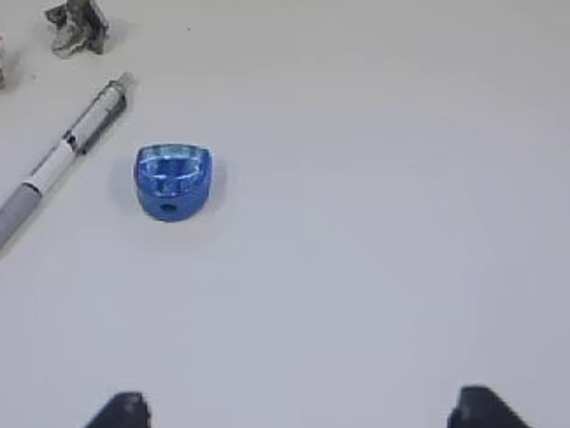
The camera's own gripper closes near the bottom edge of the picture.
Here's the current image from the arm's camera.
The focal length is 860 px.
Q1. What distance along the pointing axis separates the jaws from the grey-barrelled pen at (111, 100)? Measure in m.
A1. roughly 0.356 m

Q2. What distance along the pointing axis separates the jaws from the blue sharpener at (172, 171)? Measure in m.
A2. roughly 0.303 m

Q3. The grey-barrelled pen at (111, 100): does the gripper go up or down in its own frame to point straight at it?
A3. down

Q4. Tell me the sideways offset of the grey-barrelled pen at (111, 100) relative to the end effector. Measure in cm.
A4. 9.2 cm left

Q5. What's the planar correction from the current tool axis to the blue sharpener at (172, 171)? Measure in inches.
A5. 2.2 in left, 3.0 in down

